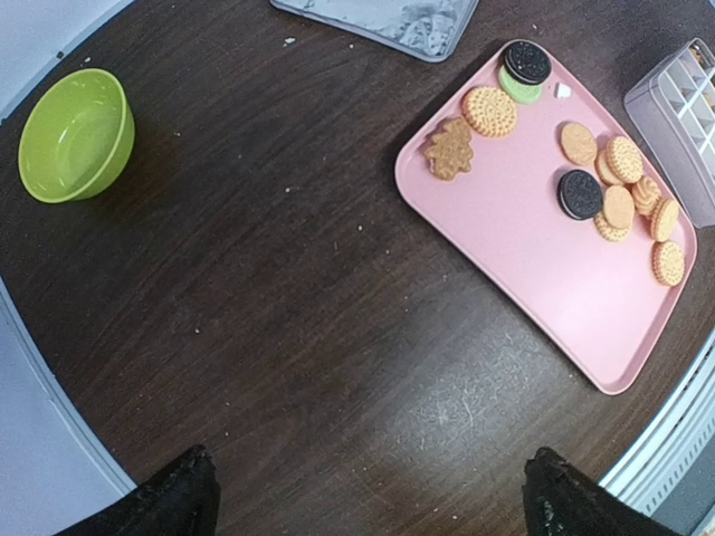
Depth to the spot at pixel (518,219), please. 29.5 cm.
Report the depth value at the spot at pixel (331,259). It's about 28.3 cm away.
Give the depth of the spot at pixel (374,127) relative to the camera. I'd estimate 28.9 cm.
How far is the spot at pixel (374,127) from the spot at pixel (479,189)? Around 9.9 cm.
